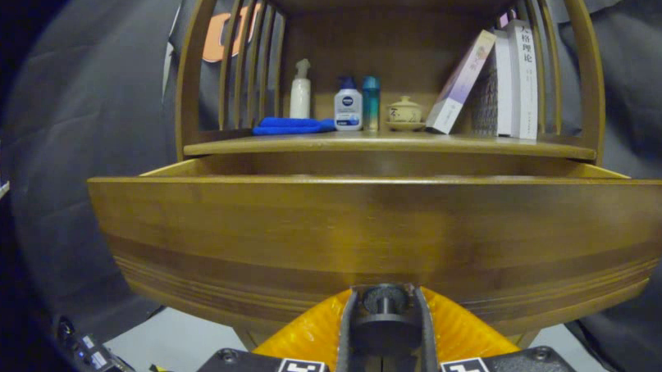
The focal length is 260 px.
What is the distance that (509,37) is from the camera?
1.059ft

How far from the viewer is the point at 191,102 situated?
31.7 centimetres

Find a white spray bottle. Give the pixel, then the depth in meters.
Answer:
[301, 88], 0.565 meters

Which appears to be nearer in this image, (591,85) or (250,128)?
(591,85)

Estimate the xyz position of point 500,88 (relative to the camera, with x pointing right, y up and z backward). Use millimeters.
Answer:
(284, 202, -360)

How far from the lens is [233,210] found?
15.1cm

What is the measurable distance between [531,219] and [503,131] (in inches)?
13.85

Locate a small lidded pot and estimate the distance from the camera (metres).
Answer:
(405,112), 0.495 metres

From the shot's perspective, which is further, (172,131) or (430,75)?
(172,131)

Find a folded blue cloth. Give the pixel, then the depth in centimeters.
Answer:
[292,124], 49.0 centimeters

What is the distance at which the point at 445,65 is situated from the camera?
519 millimetres

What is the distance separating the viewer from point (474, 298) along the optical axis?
0.434 feet

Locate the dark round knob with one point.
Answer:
(385,301)

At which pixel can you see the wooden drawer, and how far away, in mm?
(382,233), 135 mm

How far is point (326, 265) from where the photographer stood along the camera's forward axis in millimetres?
146

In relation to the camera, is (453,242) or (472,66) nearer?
(453,242)

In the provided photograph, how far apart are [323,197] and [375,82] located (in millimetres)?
497

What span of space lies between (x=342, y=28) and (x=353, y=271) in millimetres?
648

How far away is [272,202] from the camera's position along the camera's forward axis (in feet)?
0.472

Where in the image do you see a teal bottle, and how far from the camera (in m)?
(371, 103), 0.563 m

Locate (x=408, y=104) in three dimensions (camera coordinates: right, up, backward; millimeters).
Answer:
(148, 190, -492)

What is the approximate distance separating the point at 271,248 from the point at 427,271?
91 millimetres

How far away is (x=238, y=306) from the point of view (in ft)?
0.549
